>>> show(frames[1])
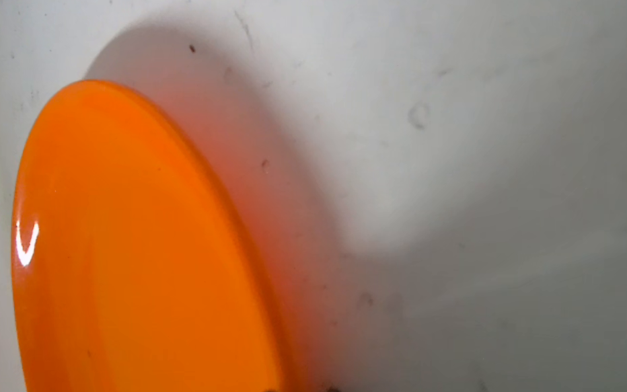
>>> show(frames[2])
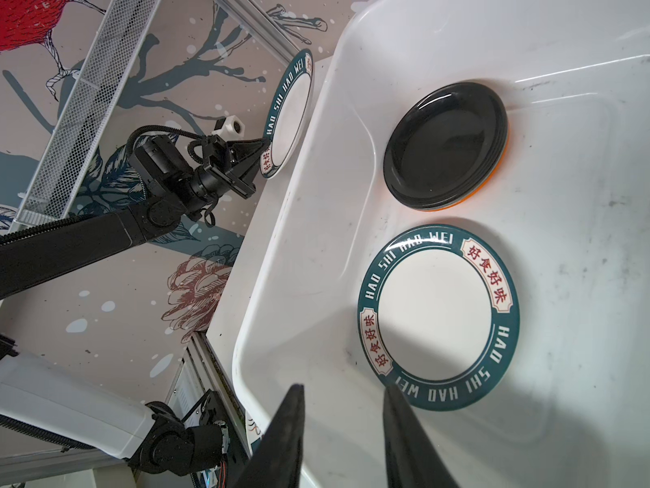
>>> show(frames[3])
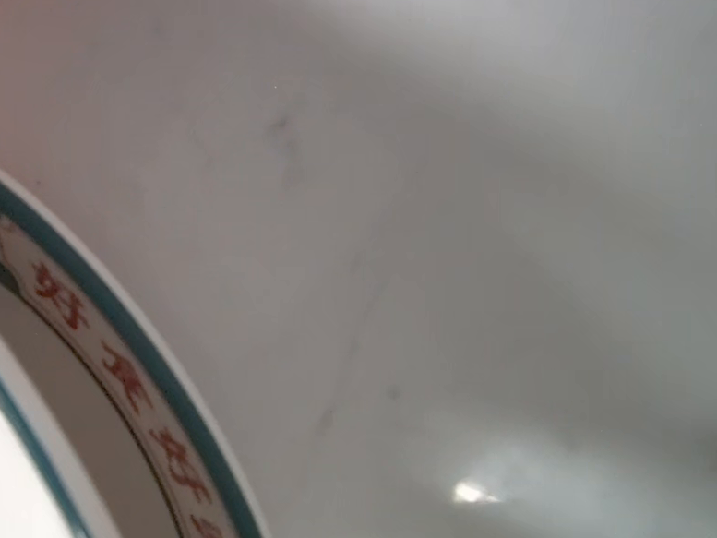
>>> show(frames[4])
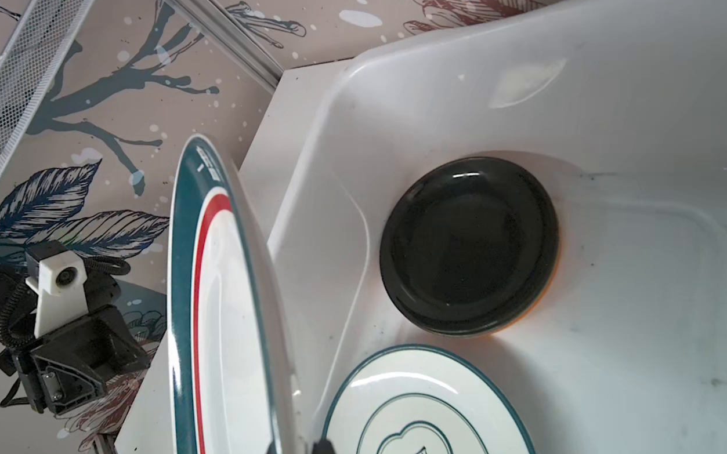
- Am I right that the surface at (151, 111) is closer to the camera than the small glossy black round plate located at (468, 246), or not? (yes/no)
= No.
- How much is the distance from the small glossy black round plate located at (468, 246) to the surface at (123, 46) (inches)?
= 23.8
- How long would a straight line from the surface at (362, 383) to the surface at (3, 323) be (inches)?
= 14.6
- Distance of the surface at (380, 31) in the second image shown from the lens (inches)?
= 12.2
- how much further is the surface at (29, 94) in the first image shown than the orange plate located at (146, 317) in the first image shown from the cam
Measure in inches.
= 2.2
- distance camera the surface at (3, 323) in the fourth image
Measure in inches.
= 13.7
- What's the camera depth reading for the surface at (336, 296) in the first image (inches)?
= 3.7
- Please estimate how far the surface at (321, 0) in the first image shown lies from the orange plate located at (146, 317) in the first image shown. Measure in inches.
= 4.0
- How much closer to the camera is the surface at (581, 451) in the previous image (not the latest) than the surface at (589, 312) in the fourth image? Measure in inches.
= 8.8
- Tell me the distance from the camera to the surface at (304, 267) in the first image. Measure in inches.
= 3.9
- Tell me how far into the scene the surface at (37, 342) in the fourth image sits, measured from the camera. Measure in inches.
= 13.0
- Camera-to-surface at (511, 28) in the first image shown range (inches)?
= 2.6
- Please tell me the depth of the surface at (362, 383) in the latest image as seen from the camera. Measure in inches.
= 14.0
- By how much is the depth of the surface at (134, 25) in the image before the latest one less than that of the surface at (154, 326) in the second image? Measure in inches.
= 24.8
